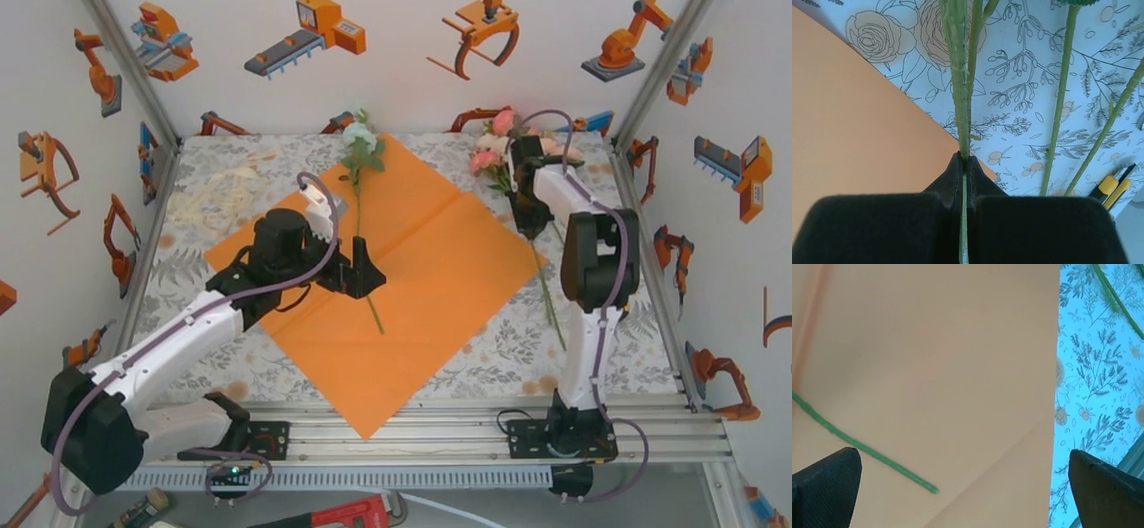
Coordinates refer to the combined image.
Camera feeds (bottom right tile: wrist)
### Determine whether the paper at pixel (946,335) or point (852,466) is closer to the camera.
Point (852,466).

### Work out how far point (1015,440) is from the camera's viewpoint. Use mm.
366 millimeters.

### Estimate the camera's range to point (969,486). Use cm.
33.2 centimeters.

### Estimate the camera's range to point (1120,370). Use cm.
46.1 centimeters.

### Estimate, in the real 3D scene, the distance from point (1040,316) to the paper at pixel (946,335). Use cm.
13.0 centimeters.

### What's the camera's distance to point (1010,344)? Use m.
0.388 meters.

